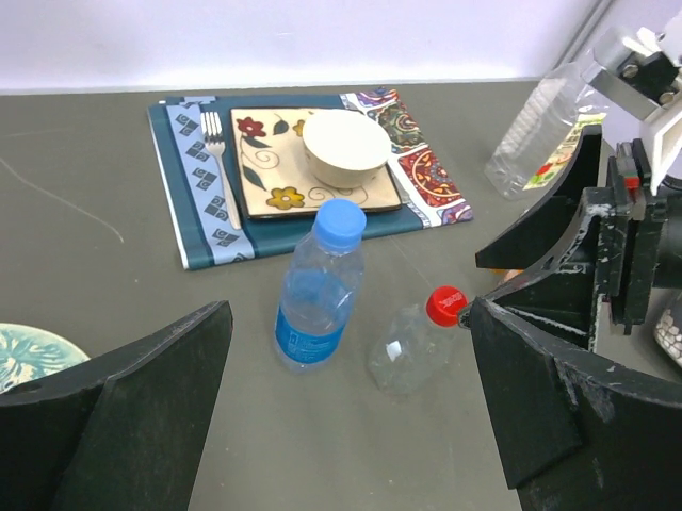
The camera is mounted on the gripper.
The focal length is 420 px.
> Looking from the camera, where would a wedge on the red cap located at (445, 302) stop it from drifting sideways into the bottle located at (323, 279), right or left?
left
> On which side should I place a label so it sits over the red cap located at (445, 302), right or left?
right
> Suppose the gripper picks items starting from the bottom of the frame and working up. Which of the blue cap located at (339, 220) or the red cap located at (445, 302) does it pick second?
the blue cap
